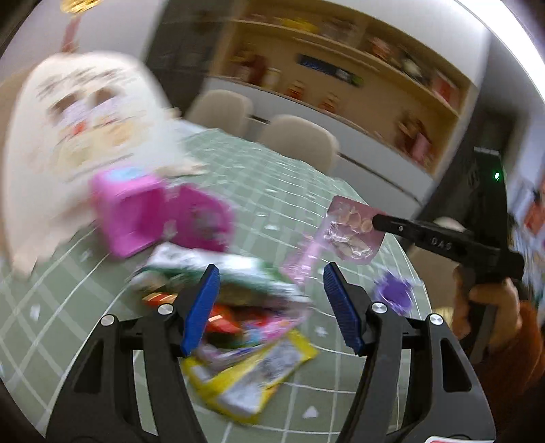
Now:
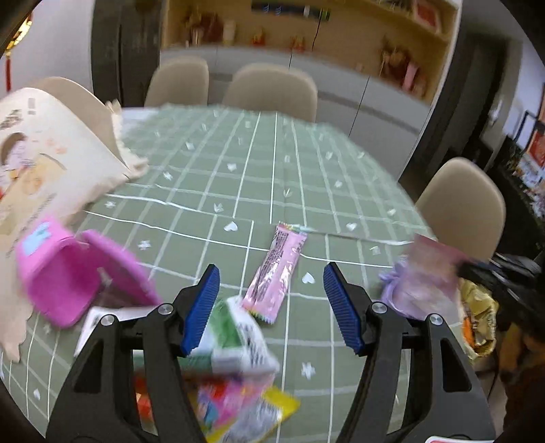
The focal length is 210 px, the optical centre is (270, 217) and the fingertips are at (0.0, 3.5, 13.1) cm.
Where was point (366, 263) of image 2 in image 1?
[363, 275]
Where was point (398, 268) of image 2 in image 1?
[389, 276]
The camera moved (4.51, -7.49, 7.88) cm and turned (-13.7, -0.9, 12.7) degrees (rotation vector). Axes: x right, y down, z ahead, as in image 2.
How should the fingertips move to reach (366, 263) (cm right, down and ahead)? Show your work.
Same point in image 1: (363, 275)
Lens distortion: large, but it mostly cancels out here
Corrected for the turn = (363, 275) rotated by (13.7, 0.9, -12.7) degrees = (369, 202)
Disparity in y = 202 - 263 = -61 px
Pixels from centre = 202 - 217 = -15 px
Depth = (focal length * move down - pixels from centre * move ahead) / disparity = (210 * (-7.49) - (-15) * 7.88) / (-61) = (-1572.9 - (-118.2)) / (-61) = -1454.7 / (-61) = 23.8 cm
Right of the camera ≈ 12.0 cm
Down from the camera ≈ 5.8 cm
From the fingertips = (right, down, depth) - fingertips = (12.0, 5.8, 23.8) - (0.0, 3.5, 13.1) = (12.0, 2.3, 10.7) cm
Is that point where the fingertips would close? no
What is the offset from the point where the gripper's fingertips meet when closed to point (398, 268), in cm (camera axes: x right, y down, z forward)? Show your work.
Same point in image 1: (389, 276)
Lens distortion: large, but it mostly cancels out here
Corrected for the turn = (389, 276) rotated by (13.7, 0.9, -12.7) degrees = (395, 198)
Disparity in y = 198 - 268 = -70 px
Pixels from centre = 198 - 217 = -19 px
Depth = (focal length * move down - pixels from centre * move ahead) / disparity = (210 * (-7.49) - (-19) * 7.88) / (-70) = (-1572.9 - (-149.72)) / (-70) = -1423.18 / (-70) = 20.3 cm
Right of the camera ≈ 14.7 cm
Down from the camera ≈ 5.9 cm
From the fingertips = (right, down, depth) - fingertips = (14.7, 5.9, 20.3) - (0.0, 3.5, 13.1) = (14.7, 2.4, 7.2) cm
Is that point where the fingertips would close? no
